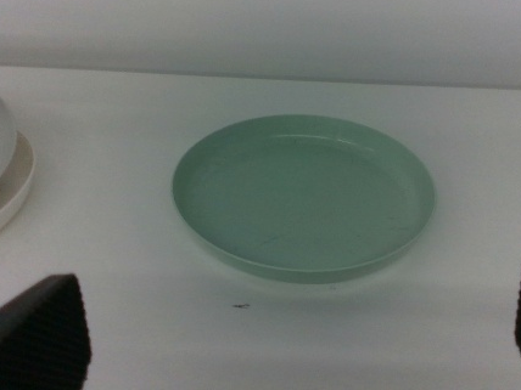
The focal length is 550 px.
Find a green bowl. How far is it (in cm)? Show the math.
Pixel: (304, 196)
Edges: (173, 177), (427, 219)
Size in pixels = √((427 − 173)² + (219 − 177)²) = 257 px
True size ≈ 18.8 cm
Depth = focal length × true size / size in pixels = 550 × 18.8 / 257 = 40.2 cm
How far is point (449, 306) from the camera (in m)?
0.335
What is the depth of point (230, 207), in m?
0.398
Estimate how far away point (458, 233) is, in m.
0.388
